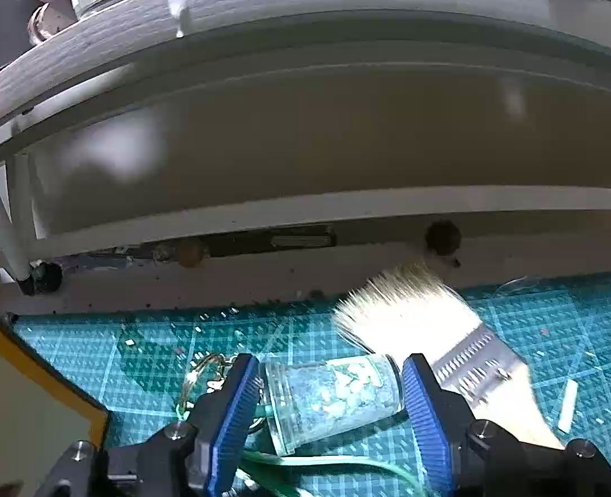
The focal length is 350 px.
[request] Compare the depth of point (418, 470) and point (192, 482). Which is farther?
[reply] That would be point (418, 470).
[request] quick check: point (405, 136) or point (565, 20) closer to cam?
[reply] Point (565, 20) is the nearer one.
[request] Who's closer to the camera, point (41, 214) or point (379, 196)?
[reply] The closer one is point (379, 196).
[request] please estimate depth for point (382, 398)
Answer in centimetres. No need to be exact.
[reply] 11 cm.
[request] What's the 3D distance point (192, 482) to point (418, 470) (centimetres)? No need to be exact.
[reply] Roughly 9 cm in a straight line.
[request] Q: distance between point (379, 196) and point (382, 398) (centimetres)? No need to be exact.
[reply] About 9 cm, straight-line.
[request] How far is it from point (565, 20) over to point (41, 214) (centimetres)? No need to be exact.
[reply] Approximately 34 cm.
